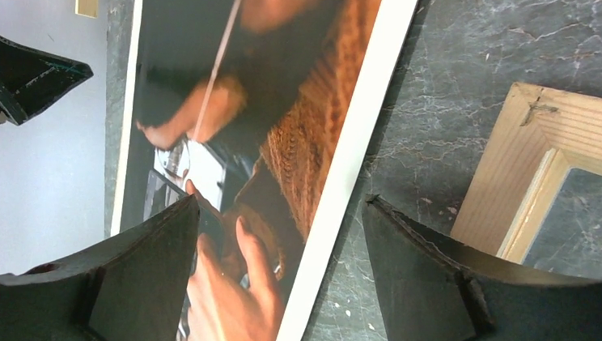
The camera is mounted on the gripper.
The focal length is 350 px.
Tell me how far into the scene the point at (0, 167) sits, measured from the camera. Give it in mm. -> 435
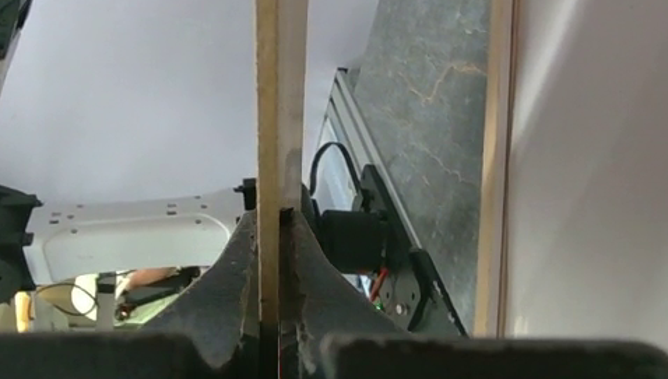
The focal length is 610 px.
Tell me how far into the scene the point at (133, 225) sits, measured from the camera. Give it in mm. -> 524
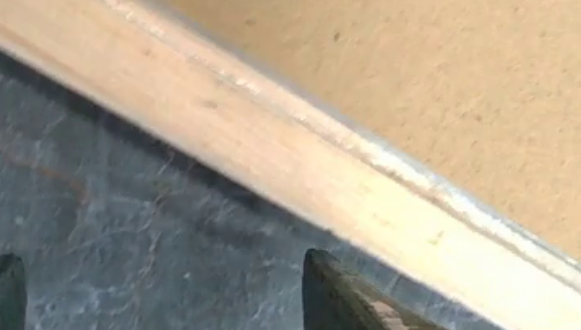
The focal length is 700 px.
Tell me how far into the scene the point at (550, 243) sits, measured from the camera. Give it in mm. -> 169
